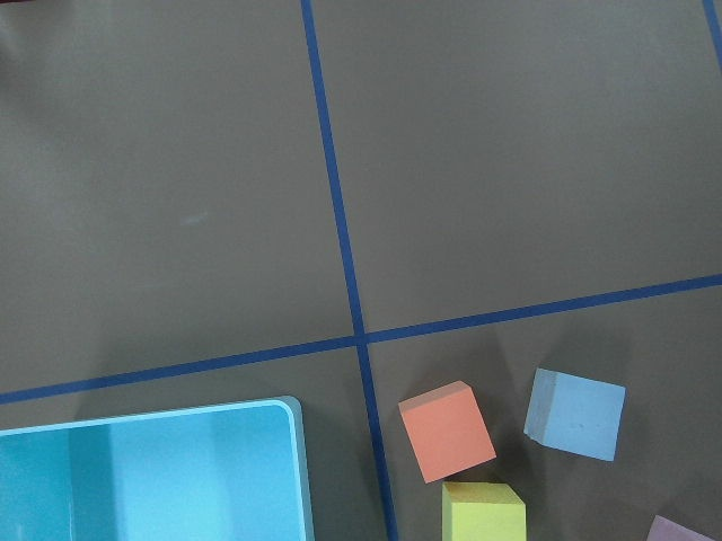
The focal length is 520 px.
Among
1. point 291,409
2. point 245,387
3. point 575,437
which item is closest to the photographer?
point 291,409

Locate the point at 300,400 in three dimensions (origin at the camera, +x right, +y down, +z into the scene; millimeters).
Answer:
(-57, 121, 494)

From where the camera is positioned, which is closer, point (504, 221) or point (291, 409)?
point (291, 409)

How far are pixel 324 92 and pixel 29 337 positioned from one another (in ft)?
1.229

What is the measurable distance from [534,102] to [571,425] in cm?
30.8

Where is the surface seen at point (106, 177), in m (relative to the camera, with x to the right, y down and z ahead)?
(-0.253, -0.095, 0.521)

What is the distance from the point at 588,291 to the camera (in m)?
0.498

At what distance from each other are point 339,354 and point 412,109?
251 mm

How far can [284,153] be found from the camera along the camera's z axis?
519 millimetres

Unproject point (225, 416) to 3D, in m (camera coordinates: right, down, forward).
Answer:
(-0.128, 0.136, 0.493)

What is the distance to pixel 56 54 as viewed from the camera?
53.6cm

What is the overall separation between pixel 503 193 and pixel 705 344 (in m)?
0.236

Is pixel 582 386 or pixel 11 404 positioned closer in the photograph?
pixel 582 386

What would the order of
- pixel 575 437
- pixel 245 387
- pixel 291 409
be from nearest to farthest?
pixel 291 409 → pixel 575 437 → pixel 245 387

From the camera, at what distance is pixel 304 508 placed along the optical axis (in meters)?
0.379

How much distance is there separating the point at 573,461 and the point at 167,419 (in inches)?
14.99

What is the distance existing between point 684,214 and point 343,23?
0.385m

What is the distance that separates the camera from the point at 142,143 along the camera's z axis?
1.717ft

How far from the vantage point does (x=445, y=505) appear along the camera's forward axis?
1.523 ft

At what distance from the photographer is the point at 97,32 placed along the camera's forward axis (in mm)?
537

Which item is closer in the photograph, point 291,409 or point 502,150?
point 291,409

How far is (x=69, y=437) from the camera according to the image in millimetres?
494

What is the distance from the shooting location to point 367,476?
1.593 ft
